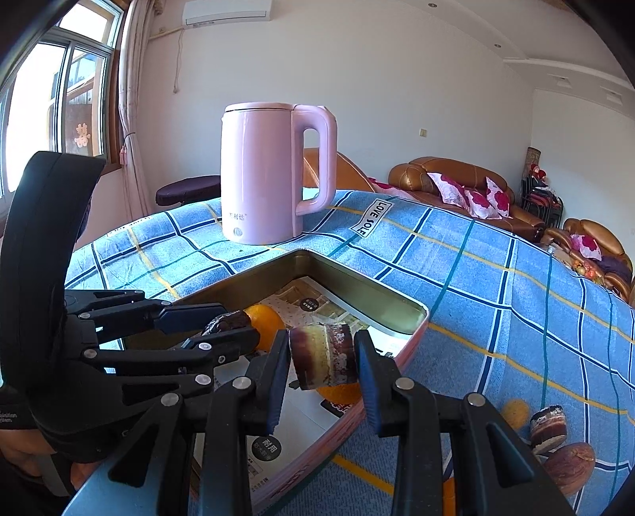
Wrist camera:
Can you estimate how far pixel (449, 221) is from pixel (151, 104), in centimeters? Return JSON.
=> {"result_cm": 243.4}
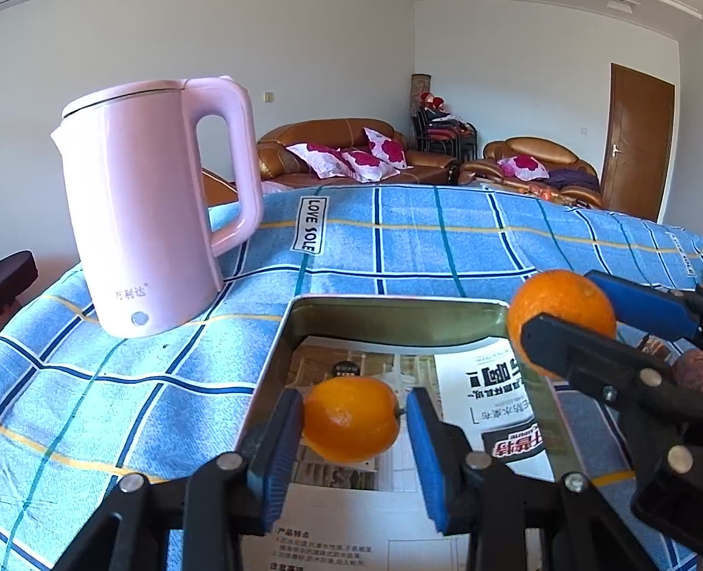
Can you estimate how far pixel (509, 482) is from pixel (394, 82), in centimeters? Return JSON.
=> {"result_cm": 439.2}
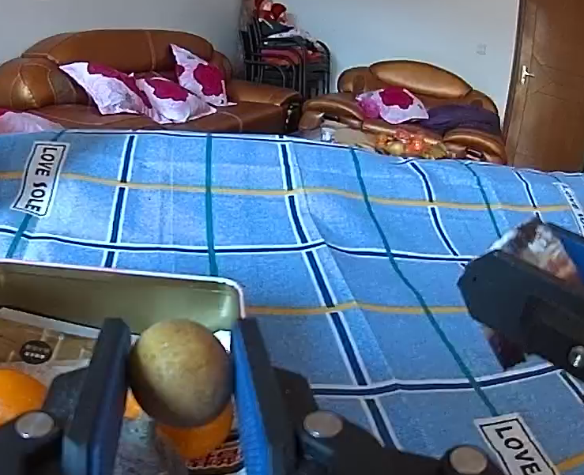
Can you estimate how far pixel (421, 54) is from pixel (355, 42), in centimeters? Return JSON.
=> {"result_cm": 62.0}
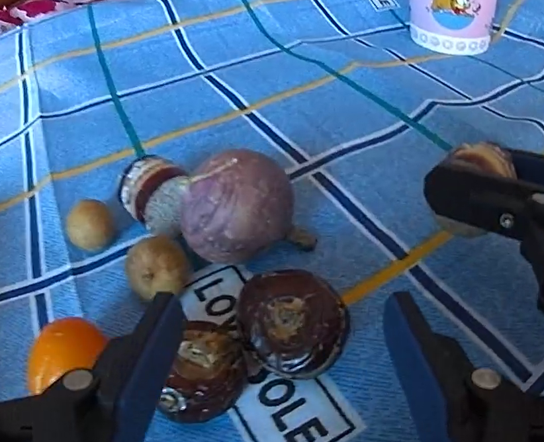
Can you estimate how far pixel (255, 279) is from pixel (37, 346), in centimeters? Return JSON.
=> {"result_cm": 8.3}
